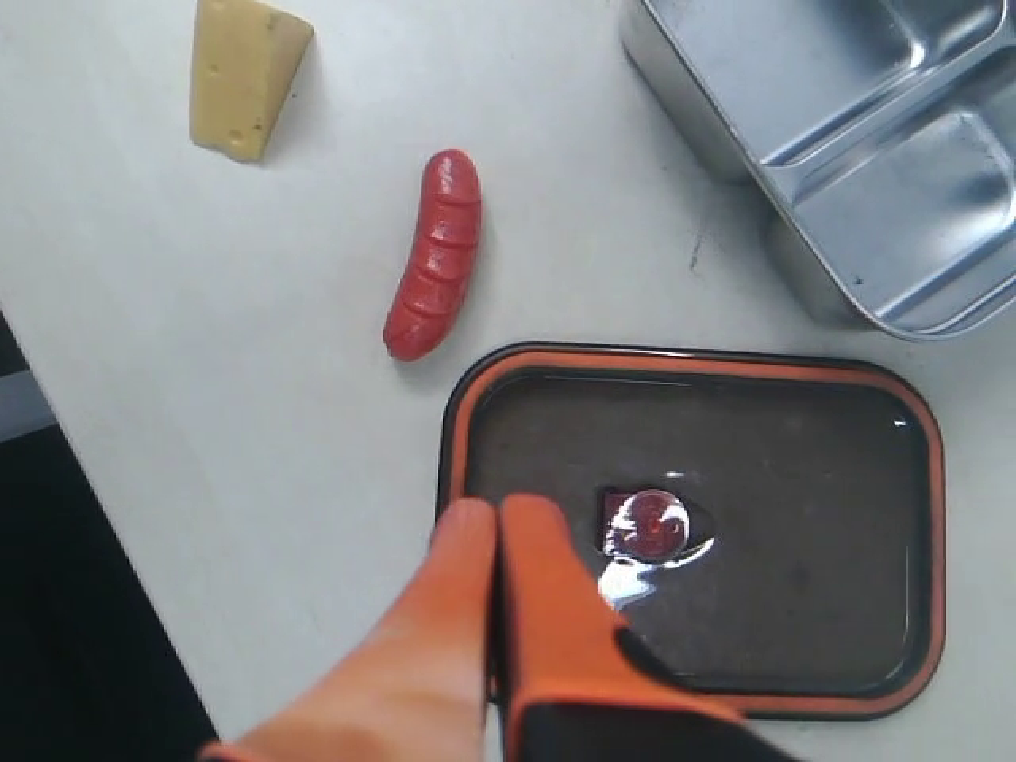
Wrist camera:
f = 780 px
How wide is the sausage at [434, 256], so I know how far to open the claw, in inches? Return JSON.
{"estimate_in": 1.1}

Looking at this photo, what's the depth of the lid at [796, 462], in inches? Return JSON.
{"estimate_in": 14.0}

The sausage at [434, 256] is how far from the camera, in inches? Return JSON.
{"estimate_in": 13.0}

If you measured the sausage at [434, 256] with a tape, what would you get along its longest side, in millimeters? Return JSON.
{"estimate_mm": 93}

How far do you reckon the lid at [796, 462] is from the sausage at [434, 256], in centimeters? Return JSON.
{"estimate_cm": 18.7}

